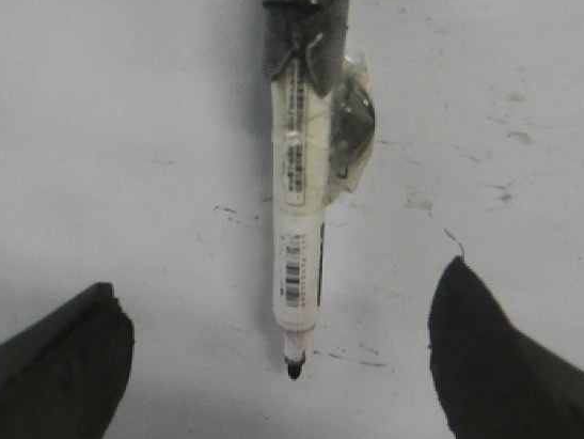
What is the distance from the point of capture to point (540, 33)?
14.2 cm

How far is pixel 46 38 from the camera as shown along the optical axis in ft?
0.535

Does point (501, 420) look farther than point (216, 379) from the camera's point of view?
No

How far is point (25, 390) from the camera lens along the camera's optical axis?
7.5cm

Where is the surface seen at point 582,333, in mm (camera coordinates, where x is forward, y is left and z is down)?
(172, -93, 36)

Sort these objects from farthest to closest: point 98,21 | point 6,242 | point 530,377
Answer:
point 6,242 > point 98,21 > point 530,377

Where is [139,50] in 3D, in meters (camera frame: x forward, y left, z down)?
(0.160, 0.047, -0.052)

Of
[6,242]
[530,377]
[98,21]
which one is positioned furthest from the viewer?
[6,242]

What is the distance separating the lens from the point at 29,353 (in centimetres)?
8.0

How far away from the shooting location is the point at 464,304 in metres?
0.099

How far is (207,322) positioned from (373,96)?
0.329ft

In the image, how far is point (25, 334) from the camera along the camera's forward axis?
85 mm

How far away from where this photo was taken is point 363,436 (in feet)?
0.662

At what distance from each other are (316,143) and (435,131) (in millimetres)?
40

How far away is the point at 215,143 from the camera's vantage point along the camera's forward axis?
0.550ft

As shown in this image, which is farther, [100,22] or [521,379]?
[100,22]

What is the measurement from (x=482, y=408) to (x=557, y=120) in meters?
0.093

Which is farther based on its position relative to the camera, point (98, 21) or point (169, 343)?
point (169, 343)

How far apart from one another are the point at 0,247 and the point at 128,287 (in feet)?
0.165

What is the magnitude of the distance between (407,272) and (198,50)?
9.7 centimetres

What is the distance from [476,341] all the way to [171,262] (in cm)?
11.9

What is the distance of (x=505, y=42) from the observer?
144 millimetres

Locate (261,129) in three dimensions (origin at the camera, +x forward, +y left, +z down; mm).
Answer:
(164, 10, -28)
